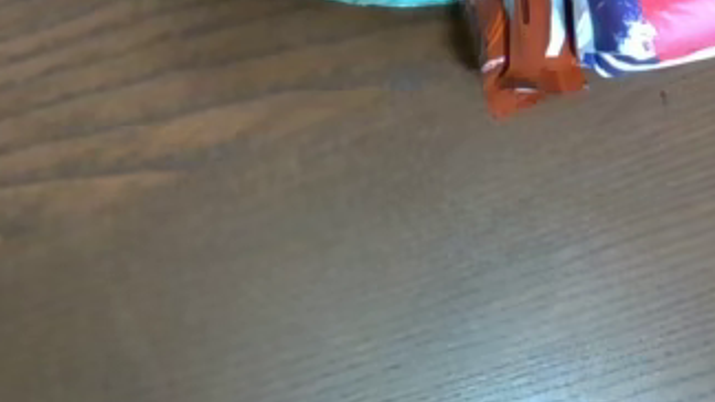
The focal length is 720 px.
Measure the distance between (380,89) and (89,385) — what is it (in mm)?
161

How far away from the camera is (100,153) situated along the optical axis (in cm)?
27.9

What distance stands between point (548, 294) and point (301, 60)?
0.127 meters

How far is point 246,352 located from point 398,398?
0.061m

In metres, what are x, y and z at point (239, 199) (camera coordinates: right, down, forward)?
(-0.044, 0.000, 0.274)

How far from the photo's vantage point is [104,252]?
279 mm

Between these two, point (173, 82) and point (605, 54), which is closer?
point (605, 54)

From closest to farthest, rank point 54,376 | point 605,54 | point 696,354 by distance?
point 605,54, point 696,354, point 54,376

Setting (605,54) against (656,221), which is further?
(656,221)

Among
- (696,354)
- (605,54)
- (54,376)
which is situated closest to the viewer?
(605,54)

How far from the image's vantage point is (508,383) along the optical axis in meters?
0.266

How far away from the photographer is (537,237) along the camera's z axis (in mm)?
265

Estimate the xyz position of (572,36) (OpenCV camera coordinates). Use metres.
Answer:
(0.071, -0.054, 0.235)

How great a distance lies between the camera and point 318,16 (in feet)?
0.890

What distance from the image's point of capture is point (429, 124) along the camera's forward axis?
0.879 feet

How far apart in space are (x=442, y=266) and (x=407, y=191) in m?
0.031

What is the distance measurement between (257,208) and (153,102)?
0.056 m

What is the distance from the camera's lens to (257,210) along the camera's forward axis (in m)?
0.274

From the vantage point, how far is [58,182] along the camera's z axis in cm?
28.0

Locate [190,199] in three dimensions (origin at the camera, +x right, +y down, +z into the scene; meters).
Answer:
(-0.063, 0.000, 0.276)

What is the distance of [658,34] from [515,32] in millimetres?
44

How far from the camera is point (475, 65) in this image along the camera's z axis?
0.266 m
